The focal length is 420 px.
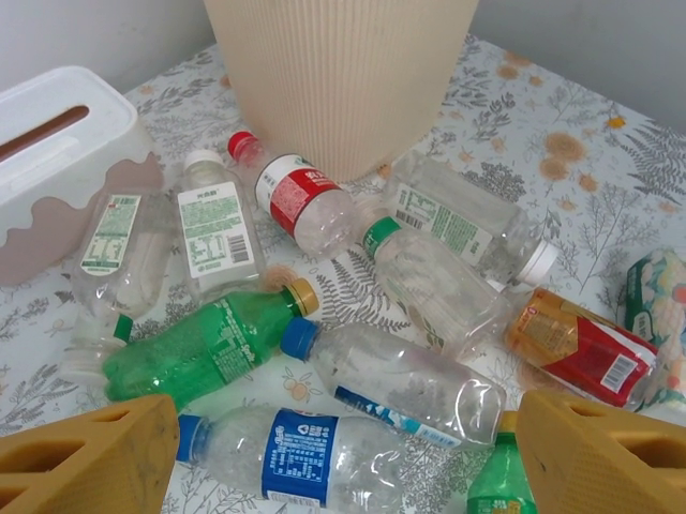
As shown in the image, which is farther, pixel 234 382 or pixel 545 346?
pixel 234 382

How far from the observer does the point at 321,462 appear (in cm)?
25.7

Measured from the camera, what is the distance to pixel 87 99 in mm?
384

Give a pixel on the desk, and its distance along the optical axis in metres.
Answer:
[557,139], 0.492 metres

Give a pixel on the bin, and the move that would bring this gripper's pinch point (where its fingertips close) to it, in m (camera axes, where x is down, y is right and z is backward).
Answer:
(343, 75), offset (-0.176, 0.002, -0.234)

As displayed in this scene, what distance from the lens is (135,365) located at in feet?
0.962

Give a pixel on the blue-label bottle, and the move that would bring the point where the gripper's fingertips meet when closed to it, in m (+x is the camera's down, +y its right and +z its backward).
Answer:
(311, 455), offset (0.088, -0.019, -0.165)

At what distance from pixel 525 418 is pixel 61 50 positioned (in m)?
0.599

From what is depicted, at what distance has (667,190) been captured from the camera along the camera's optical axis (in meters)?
0.456

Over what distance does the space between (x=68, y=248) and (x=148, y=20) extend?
0.336 meters

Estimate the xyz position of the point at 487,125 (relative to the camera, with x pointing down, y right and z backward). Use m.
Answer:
(-0.157, 0.178, -0.502)

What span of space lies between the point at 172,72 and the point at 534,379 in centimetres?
54.4

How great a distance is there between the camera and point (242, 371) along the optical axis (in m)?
0.308

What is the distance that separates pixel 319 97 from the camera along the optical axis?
13.65 inches

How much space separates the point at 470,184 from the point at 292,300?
18.5 cm

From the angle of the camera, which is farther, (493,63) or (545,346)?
(493,63)

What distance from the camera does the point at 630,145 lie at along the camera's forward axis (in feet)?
1.611

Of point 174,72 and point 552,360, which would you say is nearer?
point 552,360

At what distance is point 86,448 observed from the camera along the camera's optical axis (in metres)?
0.068

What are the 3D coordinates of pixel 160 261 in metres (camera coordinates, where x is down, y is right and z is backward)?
(0.004, -0.157, -0.370)
